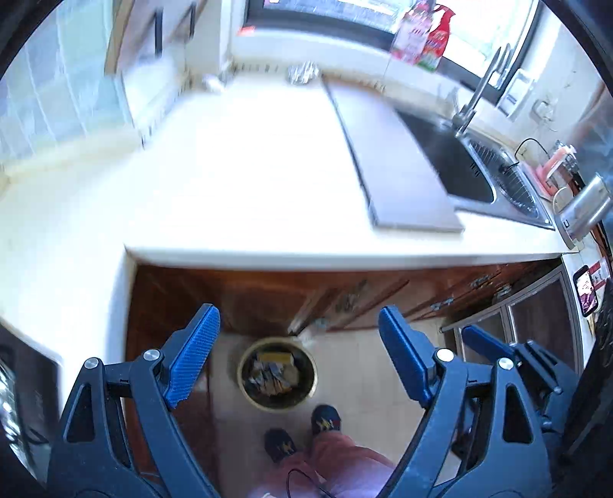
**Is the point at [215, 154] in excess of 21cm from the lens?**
yes

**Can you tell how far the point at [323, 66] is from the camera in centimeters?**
approx. 60.2cm

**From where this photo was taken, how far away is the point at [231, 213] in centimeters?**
approx. 32.8cm

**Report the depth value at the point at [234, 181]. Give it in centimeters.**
approx. 35.8cm

